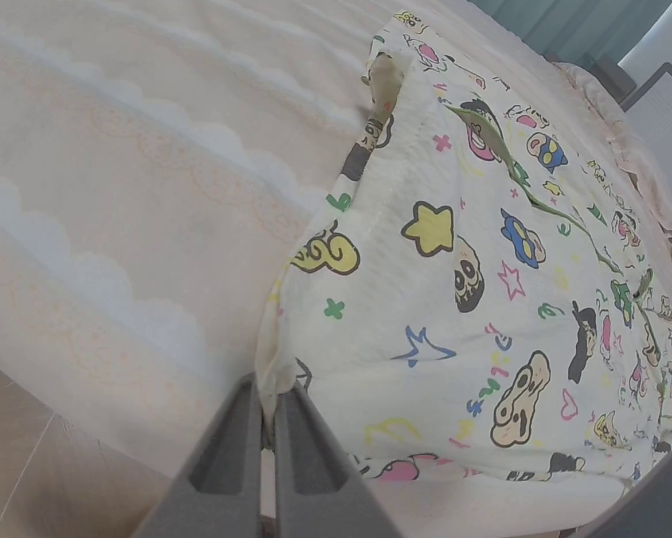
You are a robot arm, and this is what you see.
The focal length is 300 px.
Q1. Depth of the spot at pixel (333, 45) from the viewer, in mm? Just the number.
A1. 203

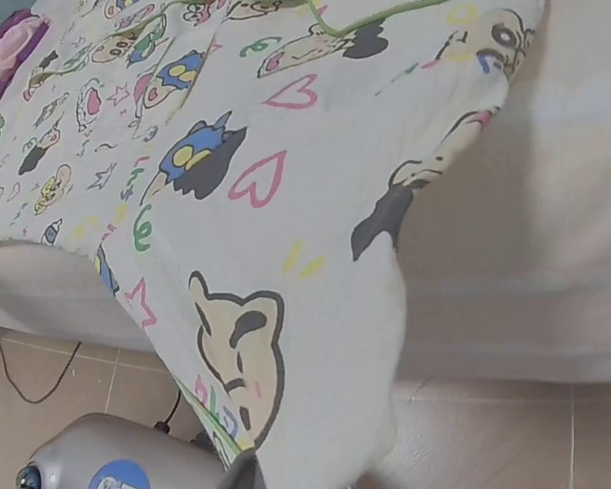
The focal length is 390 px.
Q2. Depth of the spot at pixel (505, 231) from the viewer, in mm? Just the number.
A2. 141

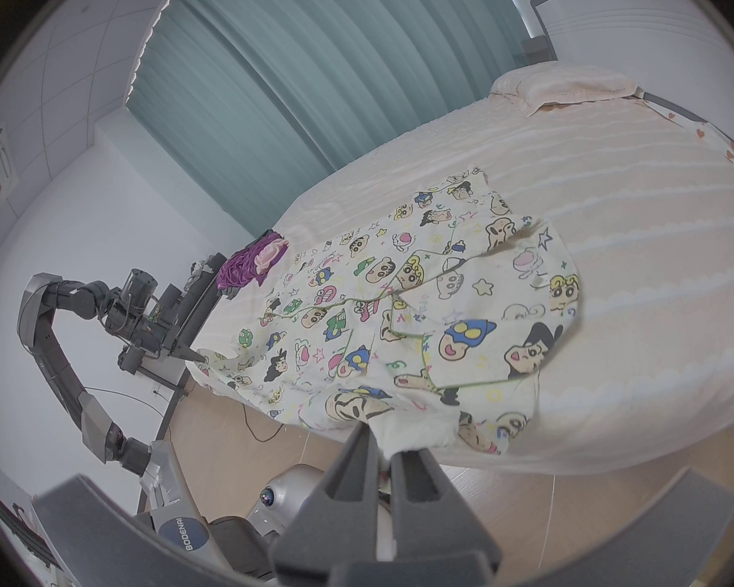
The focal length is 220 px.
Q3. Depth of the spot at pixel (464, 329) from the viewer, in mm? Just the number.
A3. 191

